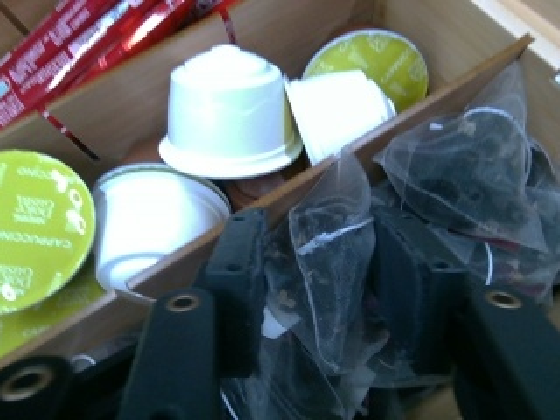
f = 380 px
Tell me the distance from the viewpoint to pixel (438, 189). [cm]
10.7 cm from the camera.
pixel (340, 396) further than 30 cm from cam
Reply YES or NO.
NO.
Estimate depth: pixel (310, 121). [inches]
The depth is 4.9 in.
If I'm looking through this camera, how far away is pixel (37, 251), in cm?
Roughly 11.5 cm.
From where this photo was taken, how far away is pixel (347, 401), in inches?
Around 4.2 in.
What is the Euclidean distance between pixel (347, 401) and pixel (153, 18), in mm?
Just about 144 mm.
